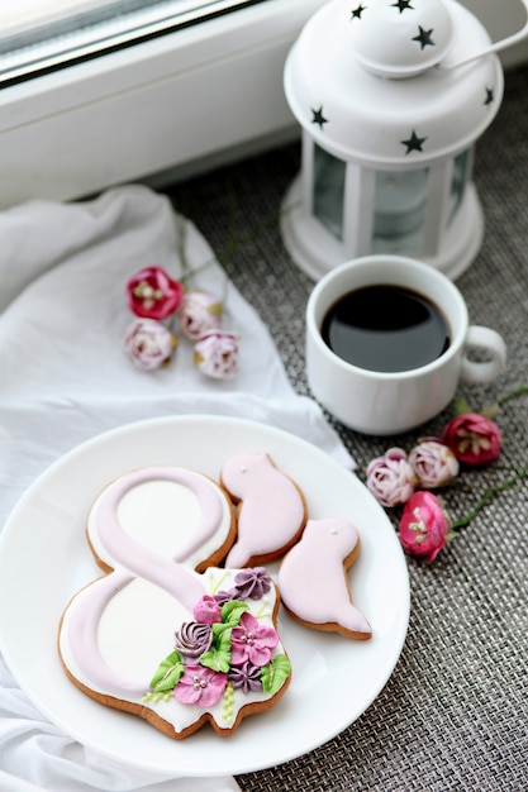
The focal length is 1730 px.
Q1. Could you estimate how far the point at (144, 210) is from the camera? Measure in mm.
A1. About 918 mm

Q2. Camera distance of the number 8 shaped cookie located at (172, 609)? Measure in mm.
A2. About 771 mm

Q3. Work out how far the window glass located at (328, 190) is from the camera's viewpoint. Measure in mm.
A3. About 895 mm

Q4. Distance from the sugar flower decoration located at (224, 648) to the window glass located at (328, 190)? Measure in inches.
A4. About 10.4 in

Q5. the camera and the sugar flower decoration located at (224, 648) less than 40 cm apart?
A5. Nope

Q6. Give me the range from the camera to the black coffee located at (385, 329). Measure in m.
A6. About 0.840 m

